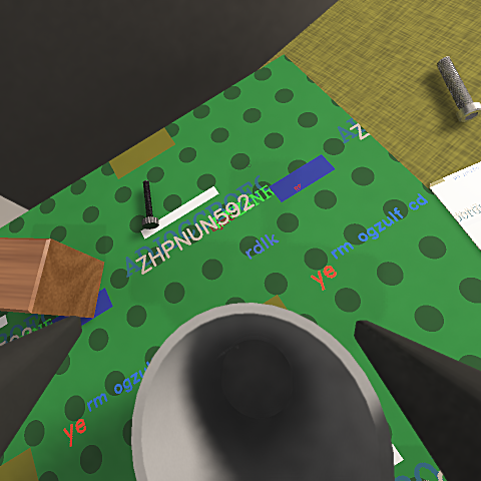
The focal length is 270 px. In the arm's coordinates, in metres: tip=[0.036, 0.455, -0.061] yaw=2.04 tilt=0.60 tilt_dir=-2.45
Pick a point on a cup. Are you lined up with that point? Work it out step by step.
Cup: at (258, 404)
Going straight down, the gripper lands at: (222, 327)
Error right in the image ≈ 0.013 m
Error up in the image ≈ -0.040 m
Image right, in the arm's axes = (cos(yaw), sin(yaw)) = (cos(2.04), sin(2.04)) = (-0.452, 0.892)
Image up, in the arm's axes = (-sin(yaw), cos(yaw)) = (-0.892, -0.452)
Move = error right × image right + error up × image up = 0.013 × (-0.452, 0.892) + (-0.040) × (-0.892, -0.452) = (0.030, 0.030) m
Target = tip + move = (0.036, 0.455) + (0.030, 0.030) = (0.066, 0.485) m
Distance to move = √(0.030² + 0.030²) = 0.042 m
Lined up (within 0.02 m)? 0.042 ≥ 0.02, so no
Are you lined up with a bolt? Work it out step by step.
Bolt: at (149, 219)
Going straight down, the gripper lands at: (222, 327)
Error right in the image ≈ -0.057 m
Error up in the image ≈ 0.071 m
Image right, in the arm's axes = (cos(yaw), sin(yaw)) = (cos(2.04), sin(2.04)) = (-0.452, 0.892)
Image up, in the arm's axes = (-sin(yaw), cos(yaw)) = (-0.892, -0.452)
Move = error right × image right + error up × image up = -0.057 × (-0.452, 0.892) + 0.071 × (-0.892, -0.452) = (-0.038, -0.083) m
Target = tip + move = (0.036, 0.455) + (-0.038, -0.083) = (-0.002, 0.372) m
Distance to move = √((-0.038)² + (-0.083)²) = 0.091 m
Lined up (within 0.02 m)? 0.091 ≥ 0.02, so no
